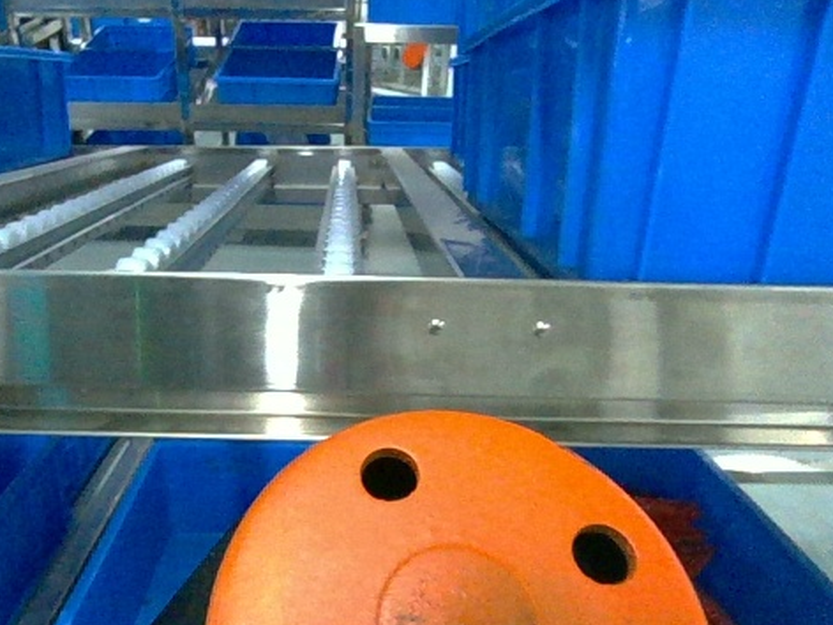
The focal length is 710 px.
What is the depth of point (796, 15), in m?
0.327
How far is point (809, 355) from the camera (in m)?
0.379
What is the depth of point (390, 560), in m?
0.066
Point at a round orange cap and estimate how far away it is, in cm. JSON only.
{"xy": [459, 615], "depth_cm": 6.5}
